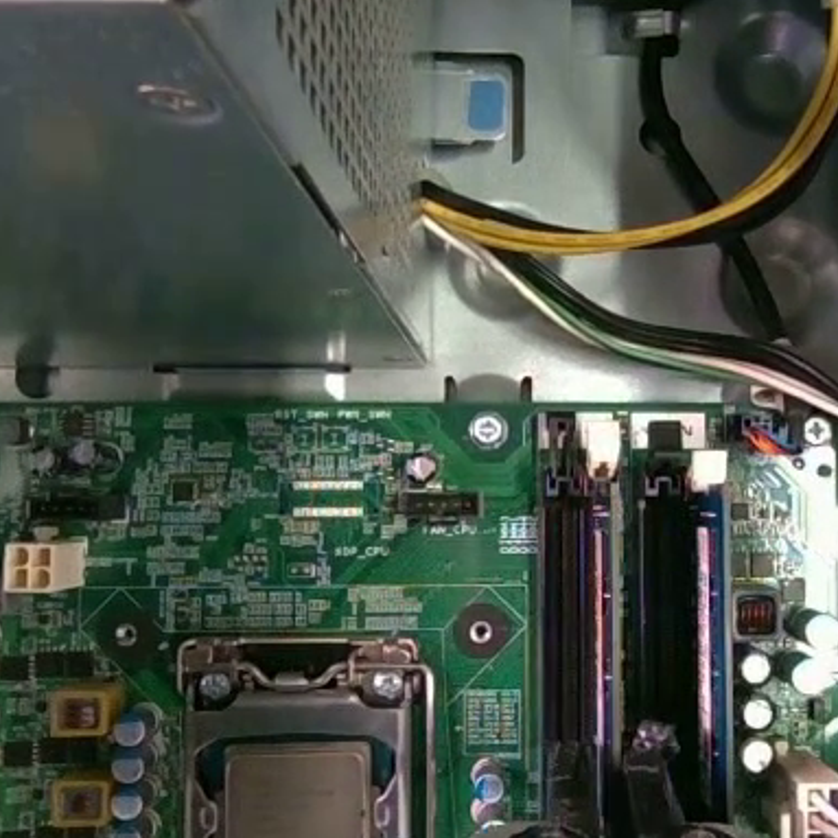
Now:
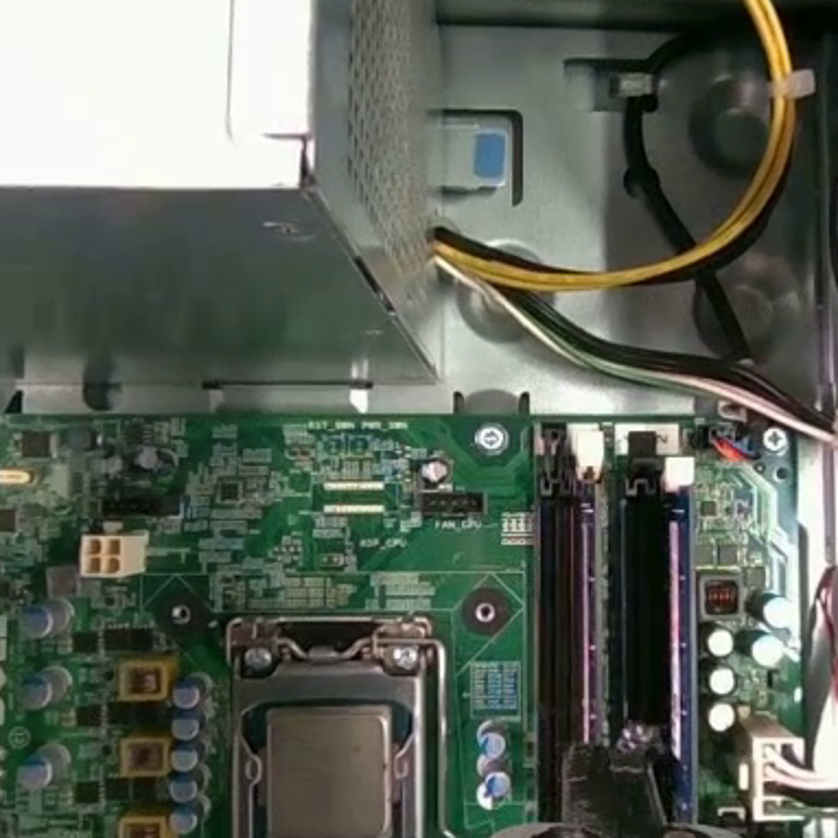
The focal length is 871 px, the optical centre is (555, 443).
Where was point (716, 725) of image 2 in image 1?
[751, 764]
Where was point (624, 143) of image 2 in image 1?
[640, 91]
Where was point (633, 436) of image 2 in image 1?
[654, 427]
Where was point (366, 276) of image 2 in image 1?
[318, 204]
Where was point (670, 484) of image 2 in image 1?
[698, 482]
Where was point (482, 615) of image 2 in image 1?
[477, 636]
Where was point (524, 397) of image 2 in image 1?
[525, 382]
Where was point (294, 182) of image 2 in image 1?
out of view
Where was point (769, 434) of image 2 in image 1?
[810, 424]
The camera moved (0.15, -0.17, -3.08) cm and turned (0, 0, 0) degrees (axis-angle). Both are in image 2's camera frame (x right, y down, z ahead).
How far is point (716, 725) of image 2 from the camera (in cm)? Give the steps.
Match in image 1: (751, 764)
Lens distortion: small
Without the rotation = (751, 764) rotated by (0, 0, 0) degrees = (751, 764)
Disparity in y = 764 − 725 = 39 px
Pixels from centre = 764 − 443 = 321 px
Depth = (focal length × move down − pixels from centre × move ahead) ÷ disparity = (871 × (-0.17) − 321 × (-3.08)) ÷ 39 = (-148.07 − (-988.68)) ÷ 39 = 840.61 ÷ 39 = 21.6 cm
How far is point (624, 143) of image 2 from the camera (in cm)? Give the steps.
Match in image 1: (640, 91)
Lens distortion: small
Without the rotation = (640, 91) rotated by (0, 0, 0) degrees = (640, 91)
Disparity in y = 91 − 143 = -52 px
Pixels from centre = 91 − 443 = -352 px
Depth = (focal length × move down − pixels from centre × move ahead) ÷ disparity = (871 × (-0.17) − (-352) × (-3.08)) ÷ (-52) = (-148.07 − 1084.16) ÷ (-52) = -1232.23 ÷ (-52) = 23.7 cm
